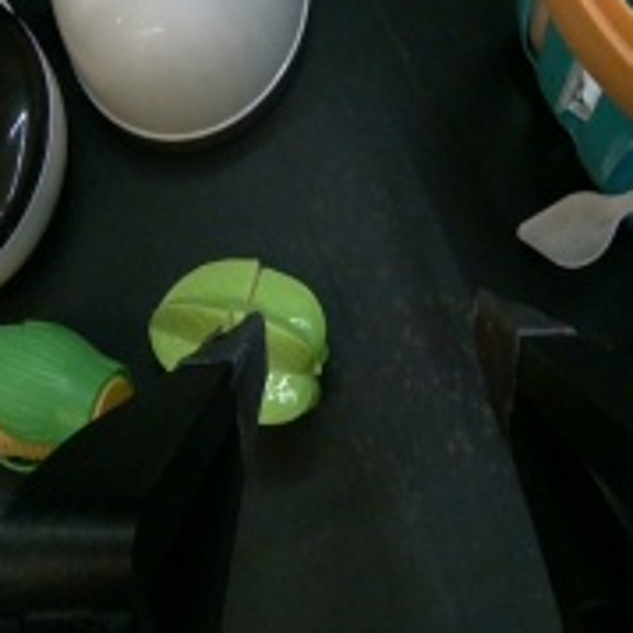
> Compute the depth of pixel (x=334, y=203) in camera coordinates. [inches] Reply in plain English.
From where the picture was taken, pixel (x=334, y=203) is about 10.2 in away.
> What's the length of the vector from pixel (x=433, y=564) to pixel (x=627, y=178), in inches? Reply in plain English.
The Euclidean distance from pixel (x=433, y=564) to pixel (x=627, y=178) measures 5.7 in.
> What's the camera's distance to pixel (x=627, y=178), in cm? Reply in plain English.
The camera is separated from pixel (x=627, y=178) by 22.1 cm.
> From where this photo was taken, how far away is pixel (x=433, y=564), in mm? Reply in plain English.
The distance from the camera to pixel (x=433, y=564) is 231 mm.
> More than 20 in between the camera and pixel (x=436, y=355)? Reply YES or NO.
NO
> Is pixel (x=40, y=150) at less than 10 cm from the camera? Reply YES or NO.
NO
